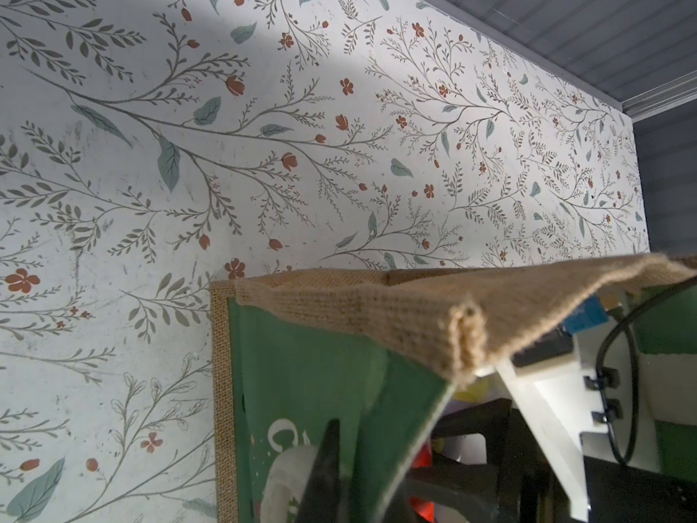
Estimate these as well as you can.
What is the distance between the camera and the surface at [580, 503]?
14.6 centimeters
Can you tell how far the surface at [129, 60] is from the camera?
25.0 centimeters
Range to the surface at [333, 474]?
7.4 centimeters
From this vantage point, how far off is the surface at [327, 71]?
33.8 centimeters
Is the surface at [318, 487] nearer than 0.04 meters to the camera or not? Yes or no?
No
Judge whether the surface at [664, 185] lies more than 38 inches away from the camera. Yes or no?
No
